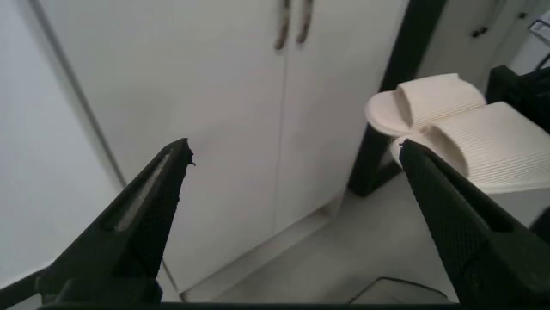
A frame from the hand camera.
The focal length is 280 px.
Say which is nearer to the lens: the point at (158, 134) or the point at (333, 243).
Answer: The point at (158, 134)
Work out how far the point at (248, 262) is from the camera's viewpoint. Use millimeters. Spell it out.
Answer: Six hundred eighteen millimetres
Distance of the point at (126, 58) from the lens? Use millimeters. Spell it out.
Answer: Two hundred eleven millimetres
Does the point at (166, 102) appear deeper in the image than the point at (284, 34)?
Answer: No
For this image, determine the depth of the point at (340, 14). Use millimeters. Spell it out.
Answer: Three hundred forty-three millimetres
how far the point at (248, 262) from the point at (158, 134)
Use millimeters. Spell it out.
Answer: Four hundred thirty-eight millimetres
